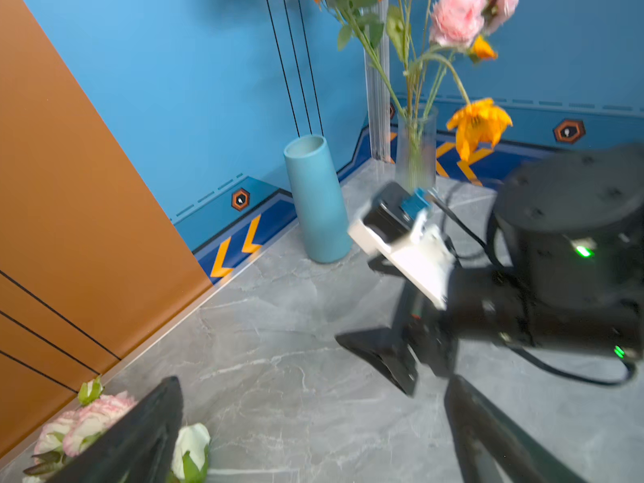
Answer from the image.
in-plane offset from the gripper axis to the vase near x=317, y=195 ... right: 1.0 centimeters / down: 5.4 centimeters
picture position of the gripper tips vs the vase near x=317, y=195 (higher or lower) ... lower
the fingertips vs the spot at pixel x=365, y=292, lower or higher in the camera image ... lower
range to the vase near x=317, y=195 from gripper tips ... 36.8 centimeters
